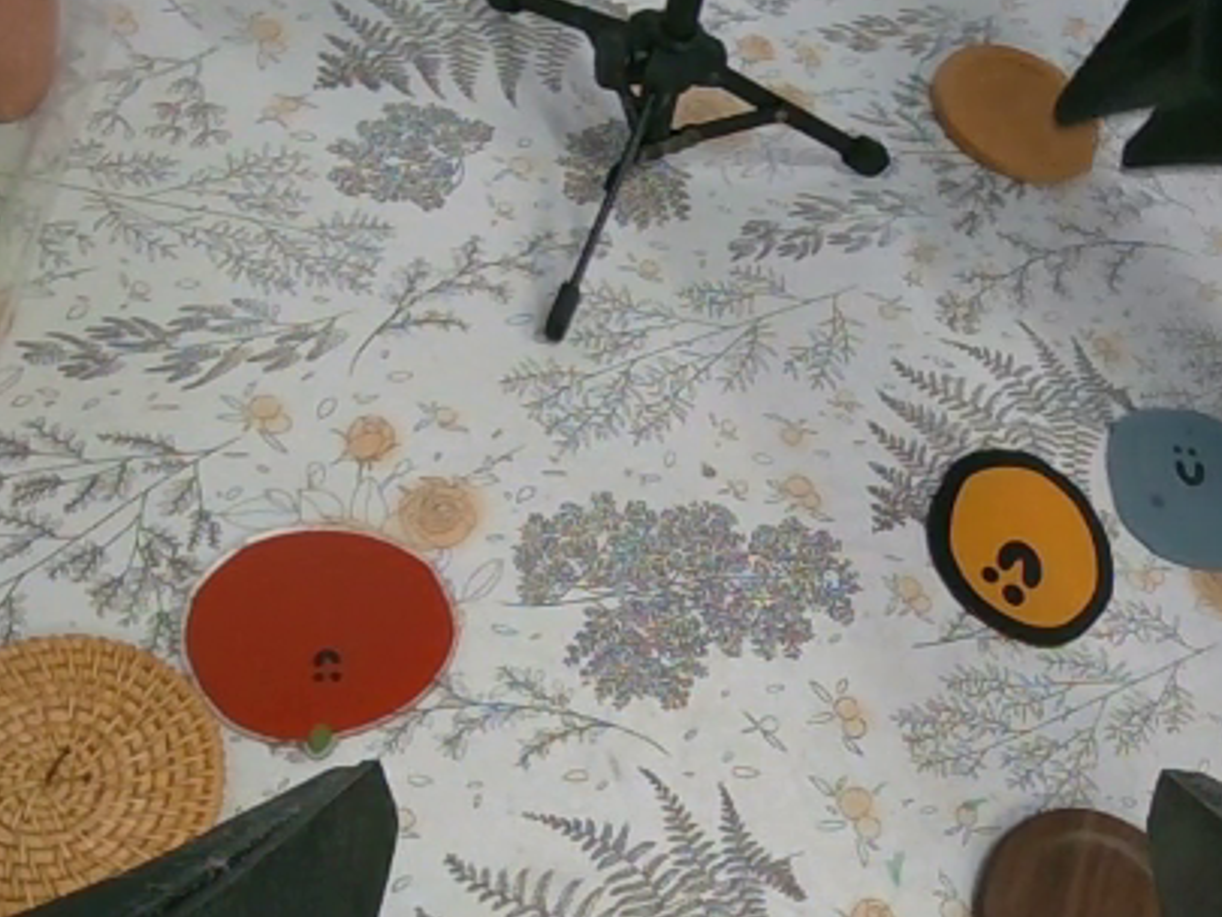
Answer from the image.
Question: Stitching this image onto the right end of a panorama, would the tan wooden coaster at pixel (997,85) sit nearer the stitch line than the far edge?
Answer: No

Question: The woven coaster at pixel (55,758) lands on which side, right or left, if the image is flipped top-to-bottom?
Answer: Left

